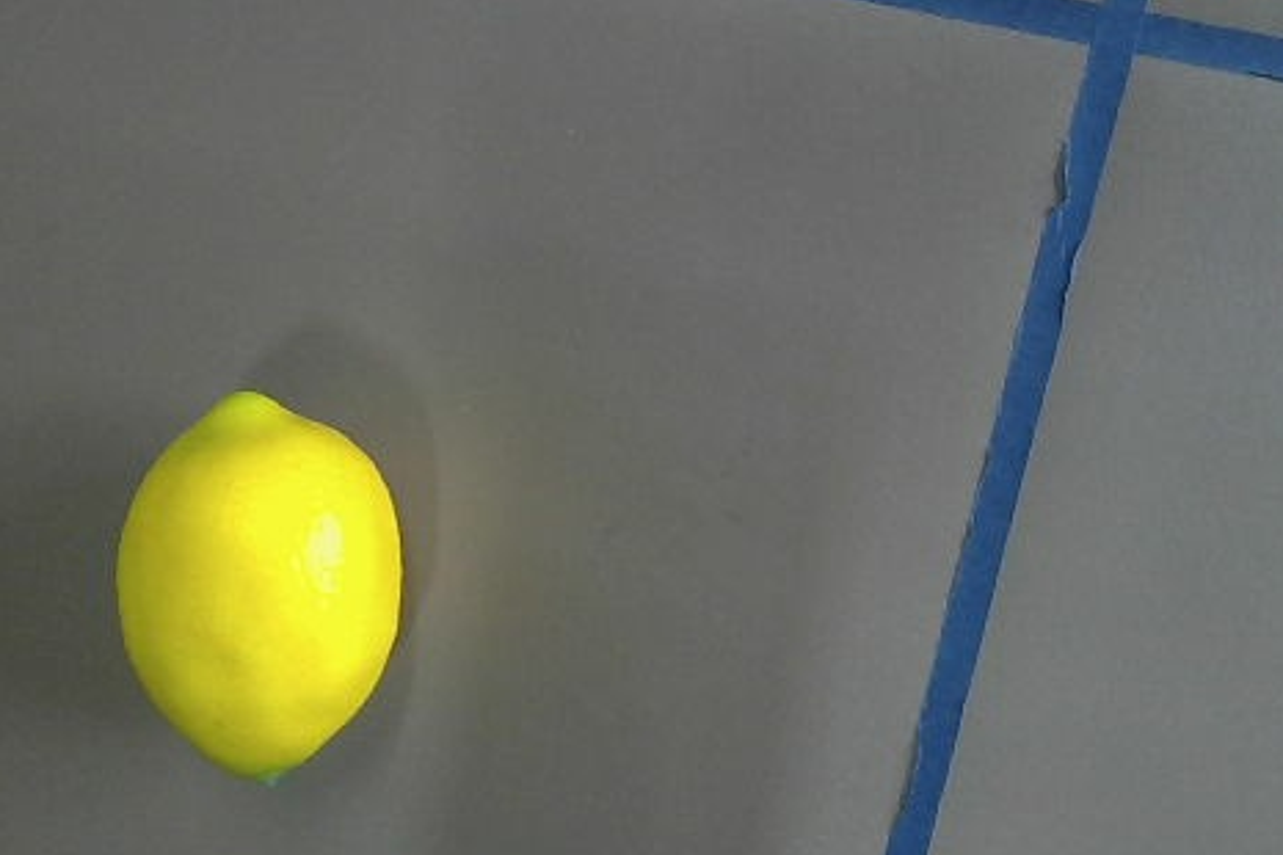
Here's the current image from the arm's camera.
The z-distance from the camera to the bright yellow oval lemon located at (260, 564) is 288 millimetres.
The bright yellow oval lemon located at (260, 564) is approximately 72 millimetres in width.
